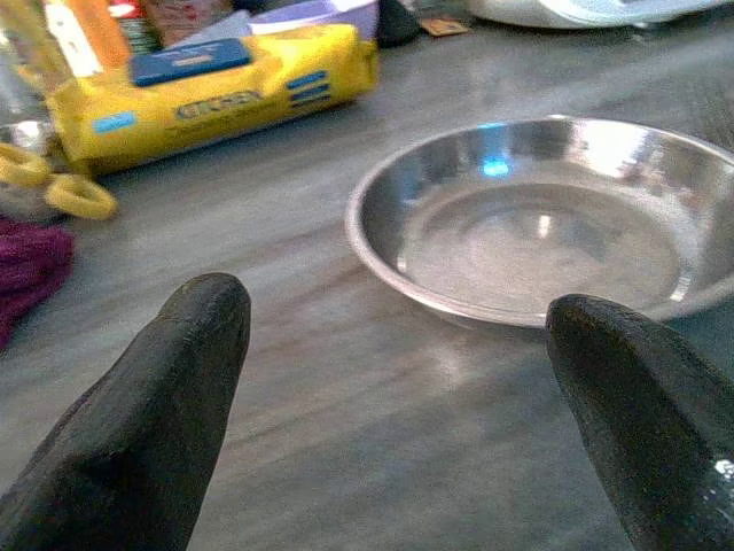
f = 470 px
How far apart are the surface at (110, 189) and the surface at (485, 186) in real space, point to point? Measure in meters. A rough figure will do.
Answer:
0.27 metres.
I'd like the distance from the camera to the surface at (361, 133). Measure in meters. A rough figure will do.
Answer:
0.35 metres.
does the camera sit more than 0.1 metres from the surface at (485, 186)
True or false?
Answer:
True.
